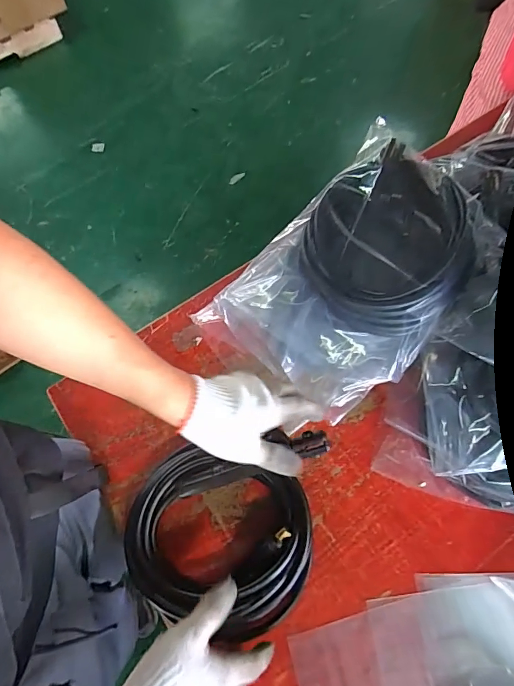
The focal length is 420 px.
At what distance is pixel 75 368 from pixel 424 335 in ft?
1.330

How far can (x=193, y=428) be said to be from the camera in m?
0.434

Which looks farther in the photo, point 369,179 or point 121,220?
point 121,220

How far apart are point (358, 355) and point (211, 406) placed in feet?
0.735

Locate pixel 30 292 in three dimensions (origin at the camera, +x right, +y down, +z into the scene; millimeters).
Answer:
(-189, -42, 353)

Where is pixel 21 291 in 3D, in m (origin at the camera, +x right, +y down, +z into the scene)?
(-0.195, -0.043, 0.350)

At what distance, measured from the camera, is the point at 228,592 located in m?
0.439

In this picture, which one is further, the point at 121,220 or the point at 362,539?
the point at 121,220

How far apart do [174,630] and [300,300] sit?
0.388 m

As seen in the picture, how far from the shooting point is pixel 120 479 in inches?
23.16

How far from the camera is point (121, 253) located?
5.565ft

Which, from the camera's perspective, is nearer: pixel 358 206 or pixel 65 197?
pixel 358 206

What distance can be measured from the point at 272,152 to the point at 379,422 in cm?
156.0

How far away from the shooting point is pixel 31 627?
39.0 cm

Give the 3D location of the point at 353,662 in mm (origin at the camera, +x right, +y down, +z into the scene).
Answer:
(110, 366, 485)

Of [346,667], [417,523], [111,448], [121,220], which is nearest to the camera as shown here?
[346,667]

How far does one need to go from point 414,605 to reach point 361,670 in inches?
3.70

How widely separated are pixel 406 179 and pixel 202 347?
1.230 feet

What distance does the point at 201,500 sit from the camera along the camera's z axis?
22.28 inches

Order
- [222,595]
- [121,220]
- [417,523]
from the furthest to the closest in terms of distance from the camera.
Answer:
[121,220]
[417,523]
[222,595]

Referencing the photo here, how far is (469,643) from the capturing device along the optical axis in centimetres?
48.1

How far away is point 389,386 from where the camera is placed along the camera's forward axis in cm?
61.6

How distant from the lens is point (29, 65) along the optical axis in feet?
6.705
